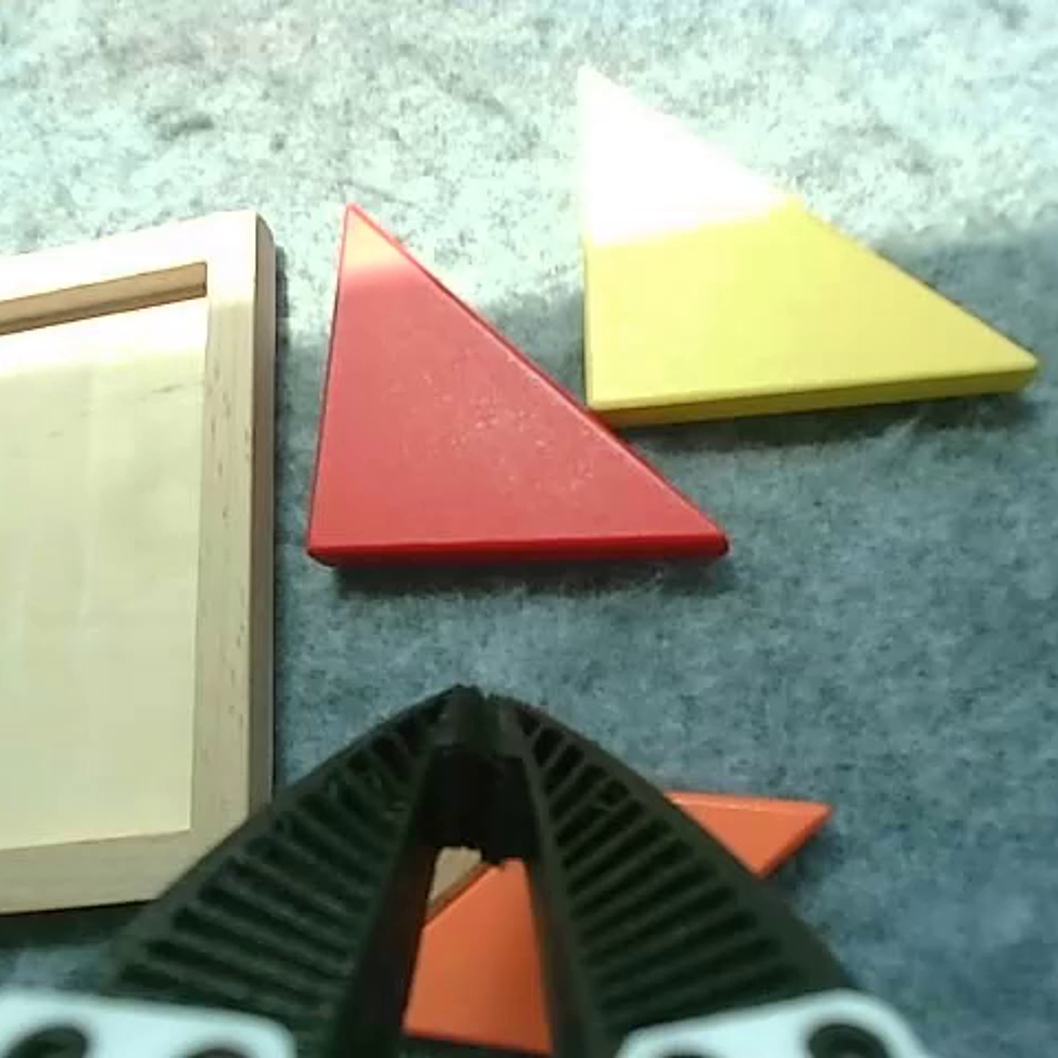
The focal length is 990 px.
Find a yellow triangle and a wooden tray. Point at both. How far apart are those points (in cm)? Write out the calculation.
Yellow triangle: pixel (730, 303), depth ≈ 16.1 cm
Wooden tray: pixel (45, 424), depth ≈ 18.7 cm
Difference across the image ≈ 12.5 cm
Depth difference = 18.7 - 16.1 = 2.6 cm
Distance = sqrt(difference across the image^2 + depth difference^2) = sqrt(12.5^2 + 2.6^2) = 12.8 cm
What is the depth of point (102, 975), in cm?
7.8
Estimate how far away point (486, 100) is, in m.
0.194
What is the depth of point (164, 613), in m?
0.168
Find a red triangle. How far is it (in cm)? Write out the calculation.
Pixel: (457, 457)
Opposite edges: (376, 561), (541, 375)
Size in the image = sqrt((541 - 376)^2 + (561 - 375)^2) = 249 px
True size ≈ 4.0 cm
Depth = focal length * true size / size in the image = 990 * 4.0 / 249 = 15.9 cm
